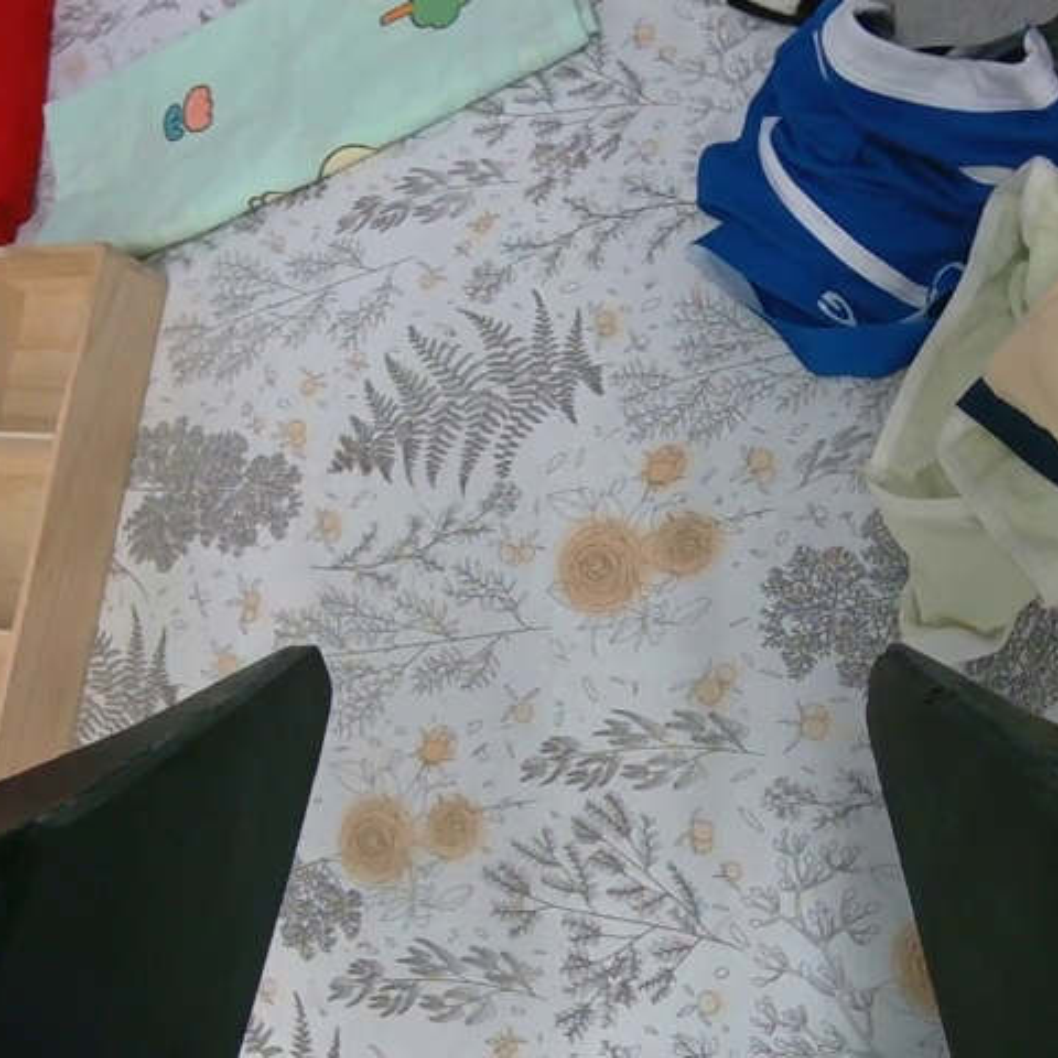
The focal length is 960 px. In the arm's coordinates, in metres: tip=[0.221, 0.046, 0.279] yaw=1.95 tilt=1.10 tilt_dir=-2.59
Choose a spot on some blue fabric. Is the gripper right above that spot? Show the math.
Blue fabric: at (878, 148)
Where the gripper would land: (809, 704)
Error right in the picture ≈ 0.044 m
Error up in the picture ≈ 0.225 m
Picture right, in the arm's axes = (cos(yaw), sin(yaw)) = (cos(1.95), sin(1.95)) = (-0.370, 0.929)
Picture up, in the arm's axes = (-sin(yaw), cos(yaw)) = (-0.929, -0.370)
Move = error right × picture right + error up × picture up = 0.044 × (-0.370, 0.929) + 0.225 × (-0.929, -0.370) = (-0.225, -0.042) m
Goal = tip + move = (0.221, 0.046) + (-0.225, -0.042) = (-0.004, 0.004) m
Distance to move = √((-0.225)² + (-0.042)²) = 0.229 m
Lined up (within 0.02 m)? 0.229 ≥ 0.02, so no
